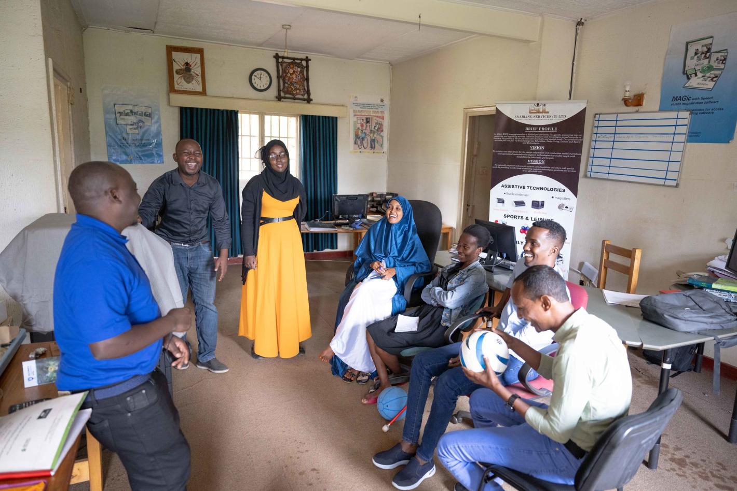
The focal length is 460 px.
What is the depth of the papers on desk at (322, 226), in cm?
550.4
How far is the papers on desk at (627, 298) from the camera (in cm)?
277.9
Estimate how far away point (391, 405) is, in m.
2.678
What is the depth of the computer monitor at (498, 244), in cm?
323.8
